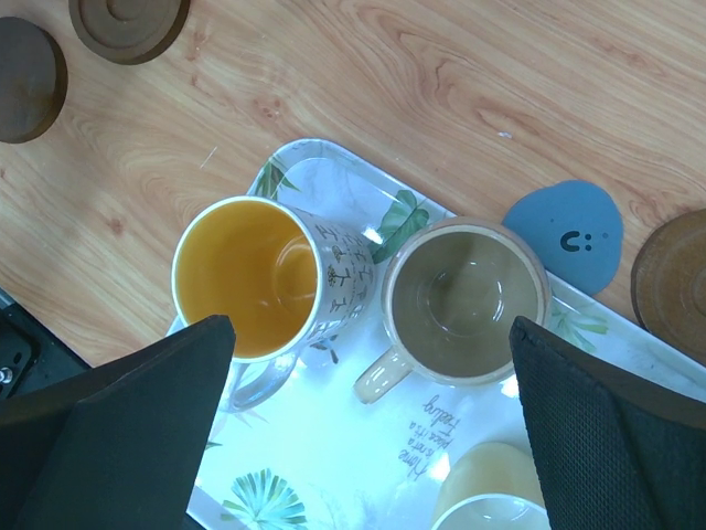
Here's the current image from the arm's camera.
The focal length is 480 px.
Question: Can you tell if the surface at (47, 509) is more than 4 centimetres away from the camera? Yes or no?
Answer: yes

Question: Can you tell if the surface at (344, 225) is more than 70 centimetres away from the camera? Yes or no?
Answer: no

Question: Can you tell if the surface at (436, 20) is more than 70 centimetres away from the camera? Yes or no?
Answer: no

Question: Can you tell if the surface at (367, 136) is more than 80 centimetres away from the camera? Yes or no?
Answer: no

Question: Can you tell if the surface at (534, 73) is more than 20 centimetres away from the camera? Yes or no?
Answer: yes

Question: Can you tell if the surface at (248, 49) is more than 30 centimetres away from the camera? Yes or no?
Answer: yes

